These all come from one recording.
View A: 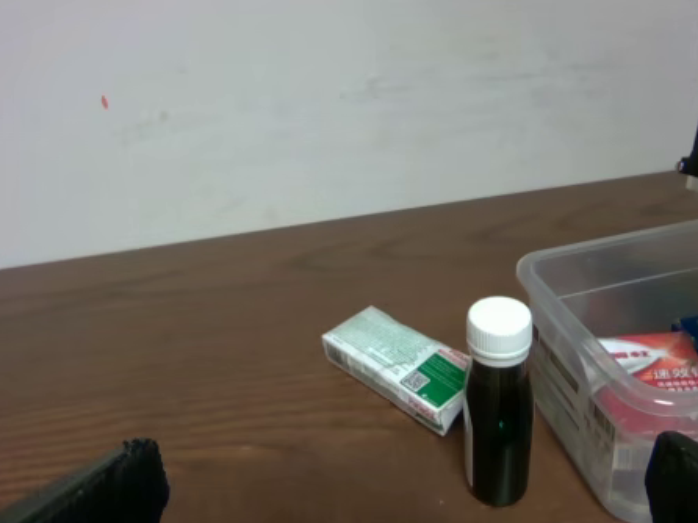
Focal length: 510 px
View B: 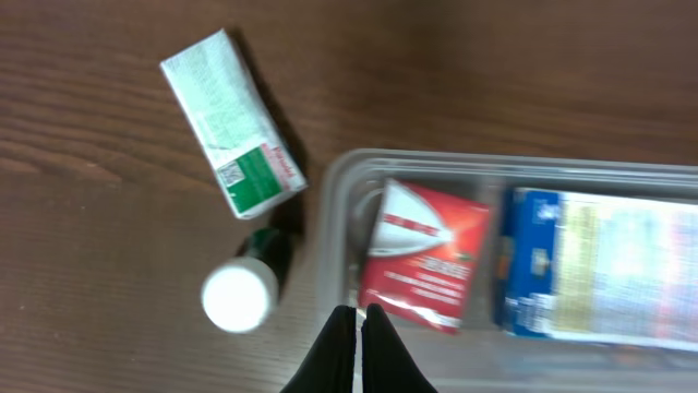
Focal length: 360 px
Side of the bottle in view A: right.
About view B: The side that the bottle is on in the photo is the left.
